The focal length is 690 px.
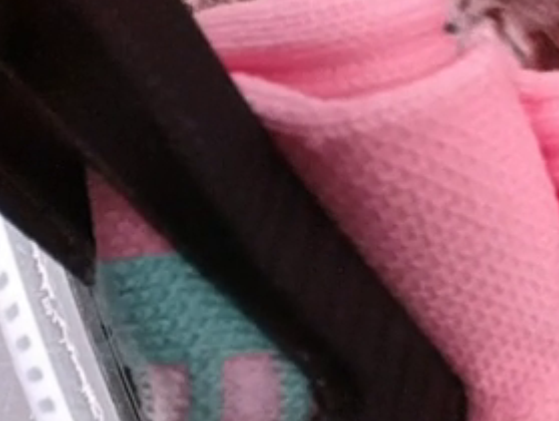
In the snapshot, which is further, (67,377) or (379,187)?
(67,377)

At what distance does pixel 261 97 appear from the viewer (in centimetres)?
5.8

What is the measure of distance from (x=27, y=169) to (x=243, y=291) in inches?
0.99

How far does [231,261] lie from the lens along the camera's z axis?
57mm

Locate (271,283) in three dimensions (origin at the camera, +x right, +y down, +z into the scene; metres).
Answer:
(-0.001, 0.006, 0.056)

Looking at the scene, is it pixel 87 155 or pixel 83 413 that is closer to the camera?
pixel 87 155

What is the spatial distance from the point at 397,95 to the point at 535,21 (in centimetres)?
3.0

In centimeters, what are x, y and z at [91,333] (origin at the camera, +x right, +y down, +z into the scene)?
(-5.0, 3.2, 17.5)

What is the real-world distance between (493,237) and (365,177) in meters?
0.013

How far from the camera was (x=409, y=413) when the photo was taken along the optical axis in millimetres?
60

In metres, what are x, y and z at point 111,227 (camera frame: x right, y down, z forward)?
(-0.015, 0.001, 0.062)

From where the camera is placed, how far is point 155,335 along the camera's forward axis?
61 millimetres

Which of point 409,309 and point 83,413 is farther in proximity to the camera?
point 83,413

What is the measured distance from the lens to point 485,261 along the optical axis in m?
0.058

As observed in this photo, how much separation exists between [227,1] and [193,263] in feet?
0.218

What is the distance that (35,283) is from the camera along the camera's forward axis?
0.193m

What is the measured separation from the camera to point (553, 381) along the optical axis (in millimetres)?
60

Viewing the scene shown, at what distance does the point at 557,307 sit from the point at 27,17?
2.04 inches

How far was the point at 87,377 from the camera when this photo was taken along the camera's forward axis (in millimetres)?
180

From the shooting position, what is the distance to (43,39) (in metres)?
0.049

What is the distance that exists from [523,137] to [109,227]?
1.52 inches
